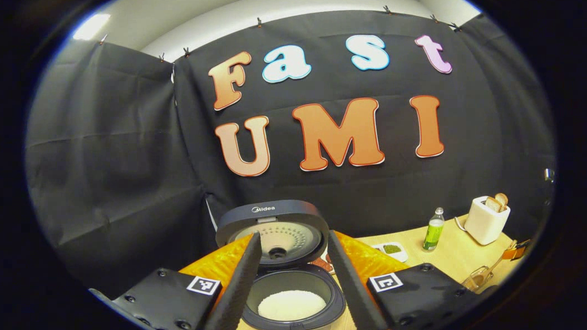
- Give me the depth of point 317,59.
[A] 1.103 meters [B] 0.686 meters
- [B] 0.686 meters
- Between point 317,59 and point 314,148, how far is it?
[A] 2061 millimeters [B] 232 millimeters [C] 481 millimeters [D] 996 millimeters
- [C] 481 millimeters
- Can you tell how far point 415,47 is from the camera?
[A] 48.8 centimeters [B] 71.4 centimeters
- [A] 48.8 centimeters
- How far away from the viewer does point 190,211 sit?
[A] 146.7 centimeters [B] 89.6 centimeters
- [B] 89.6 centimeters
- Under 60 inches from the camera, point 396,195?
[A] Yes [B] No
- [A] Yes
